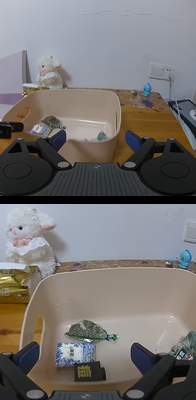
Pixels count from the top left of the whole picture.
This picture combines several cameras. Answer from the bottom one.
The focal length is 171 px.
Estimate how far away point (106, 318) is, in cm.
34.7
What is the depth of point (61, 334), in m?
0.319
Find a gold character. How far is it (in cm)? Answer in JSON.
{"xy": [89, 371], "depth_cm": 22.6}
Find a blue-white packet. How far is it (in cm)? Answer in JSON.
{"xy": [75, 353], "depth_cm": 26.8}
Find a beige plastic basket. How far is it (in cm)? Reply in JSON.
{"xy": [131, 282], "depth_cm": 30.8}
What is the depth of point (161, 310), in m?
0.347
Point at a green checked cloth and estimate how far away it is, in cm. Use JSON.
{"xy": [193, 342], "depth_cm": 24.1}
